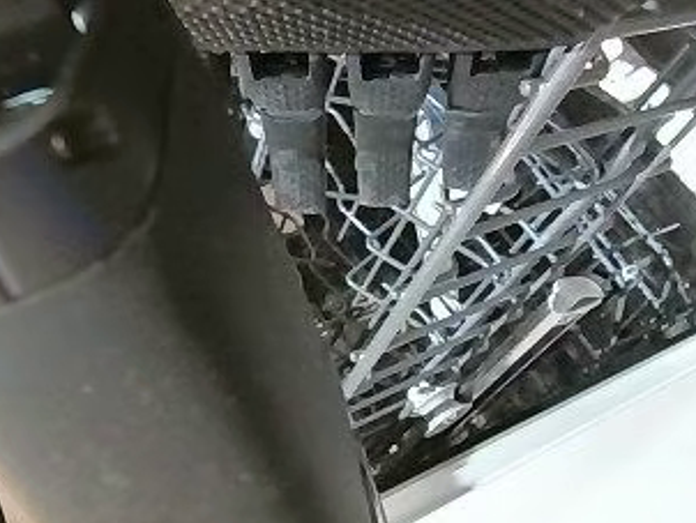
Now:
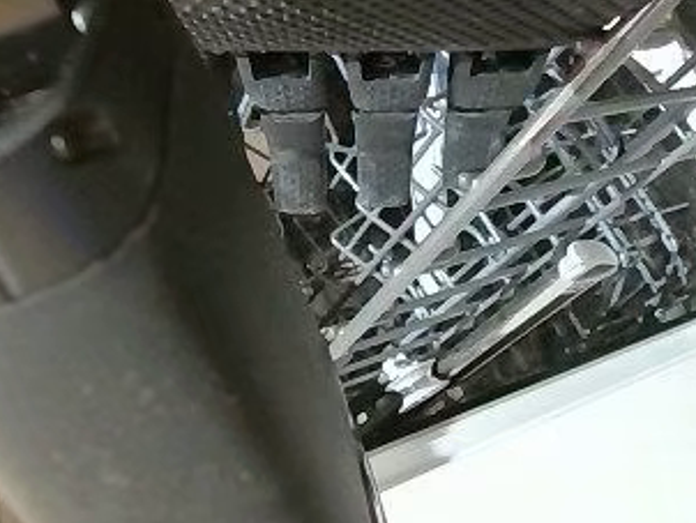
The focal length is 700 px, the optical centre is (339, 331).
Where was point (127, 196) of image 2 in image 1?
on the gripper
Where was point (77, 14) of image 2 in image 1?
on the gripper
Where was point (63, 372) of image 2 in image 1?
on the gripper
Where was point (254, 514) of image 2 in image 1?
on the gripper
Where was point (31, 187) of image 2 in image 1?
on the gripper
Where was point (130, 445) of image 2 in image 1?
on the gripper
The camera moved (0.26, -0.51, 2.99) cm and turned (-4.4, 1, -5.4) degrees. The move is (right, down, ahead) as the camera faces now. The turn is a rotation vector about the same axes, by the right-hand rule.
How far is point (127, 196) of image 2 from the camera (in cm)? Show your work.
Same point in image 1: it moves with the camera, so can't triangulate
Estimated depth ≈ 4.7 cm
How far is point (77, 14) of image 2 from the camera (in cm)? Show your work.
Same point in image 1: it moves with the camera, so can't triangulate
Estimated depth ≈ 4.8 cm
